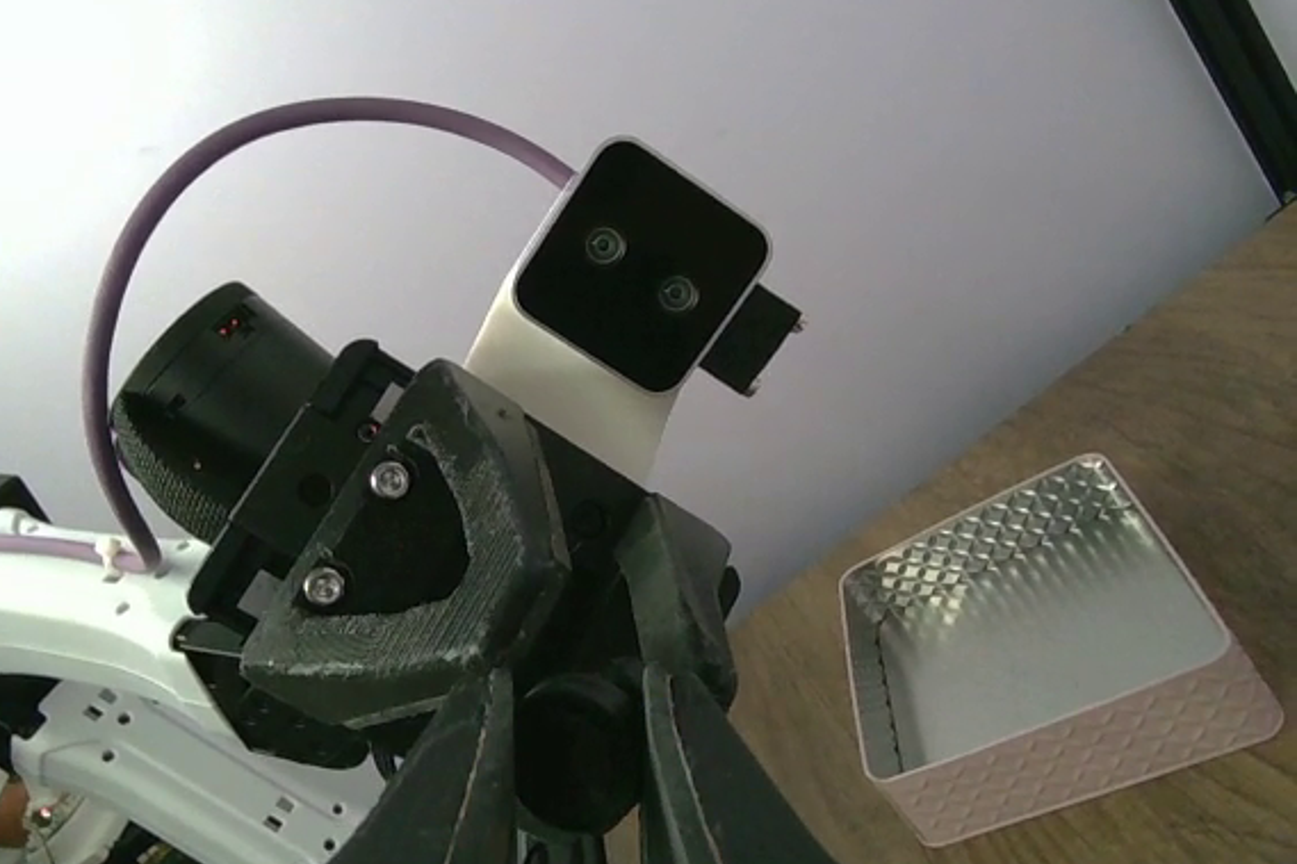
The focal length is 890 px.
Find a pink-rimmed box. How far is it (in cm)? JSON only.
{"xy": [1083, 739], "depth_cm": 38.8}
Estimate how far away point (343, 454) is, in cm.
18.8
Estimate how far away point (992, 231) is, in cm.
70.8
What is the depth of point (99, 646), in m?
0.339
